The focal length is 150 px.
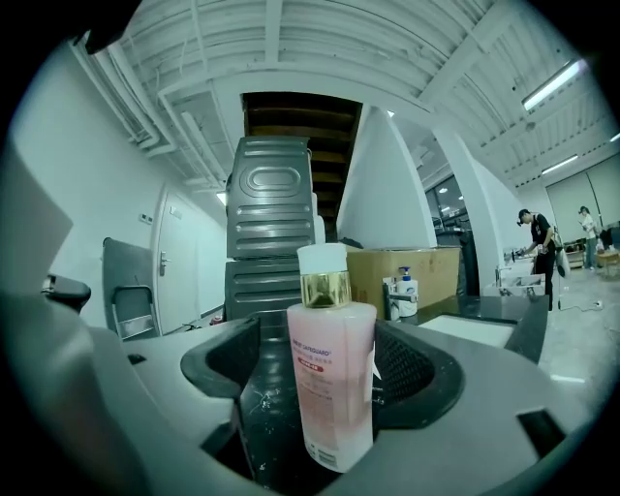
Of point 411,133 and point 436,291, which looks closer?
point 436,291

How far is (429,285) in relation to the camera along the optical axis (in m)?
0.559

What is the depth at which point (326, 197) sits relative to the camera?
6.881ft

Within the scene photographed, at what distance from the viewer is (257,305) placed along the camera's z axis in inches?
26.46

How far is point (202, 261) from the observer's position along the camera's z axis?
8.549 ft

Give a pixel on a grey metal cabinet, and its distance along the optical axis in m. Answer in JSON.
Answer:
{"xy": [272, 223], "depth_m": 0.752}

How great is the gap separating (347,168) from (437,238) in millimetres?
1366

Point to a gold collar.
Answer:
(325, 289)

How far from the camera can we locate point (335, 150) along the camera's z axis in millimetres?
1677

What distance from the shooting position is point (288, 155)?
2.755 ft

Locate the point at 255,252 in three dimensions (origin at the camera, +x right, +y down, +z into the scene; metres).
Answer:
(-0.290, 0.016, 0.712)

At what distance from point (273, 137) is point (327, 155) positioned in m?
1.047

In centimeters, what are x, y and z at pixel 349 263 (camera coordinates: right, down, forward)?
(21.5, 8.1, 84.0)

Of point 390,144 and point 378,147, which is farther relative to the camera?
point 378,147

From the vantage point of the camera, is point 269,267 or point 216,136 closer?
point 269,267

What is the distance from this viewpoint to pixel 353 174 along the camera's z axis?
189.8 centimetres

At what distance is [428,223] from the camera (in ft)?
2.951

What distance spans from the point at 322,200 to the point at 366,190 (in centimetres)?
69.1

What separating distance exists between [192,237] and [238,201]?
2369 millimetres

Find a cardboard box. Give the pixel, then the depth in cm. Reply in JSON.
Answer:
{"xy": [436, 274], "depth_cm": 56.7}

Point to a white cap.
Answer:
(321, 258)

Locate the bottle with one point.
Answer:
(330,388)
